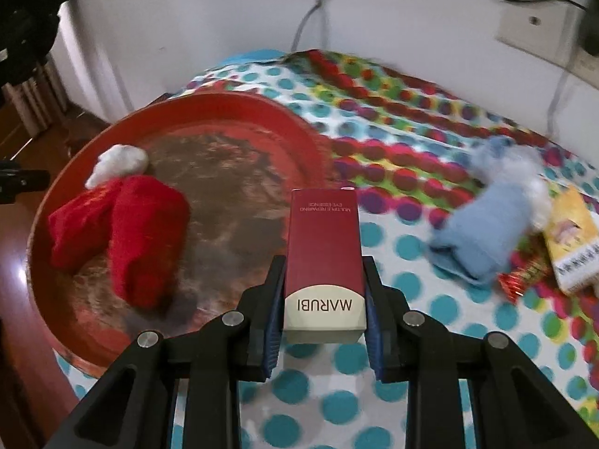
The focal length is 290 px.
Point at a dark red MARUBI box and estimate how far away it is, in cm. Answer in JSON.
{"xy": [325, 248], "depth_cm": 10.8}
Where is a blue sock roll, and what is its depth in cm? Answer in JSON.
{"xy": [482, 243], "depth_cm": 18.7}
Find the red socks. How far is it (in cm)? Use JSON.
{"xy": [138, 238], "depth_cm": 16.9}
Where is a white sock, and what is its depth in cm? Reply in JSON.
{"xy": [122, 162], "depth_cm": 24.5}
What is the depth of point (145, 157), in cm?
27.2
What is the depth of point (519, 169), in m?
0.19
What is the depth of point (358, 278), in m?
0.10
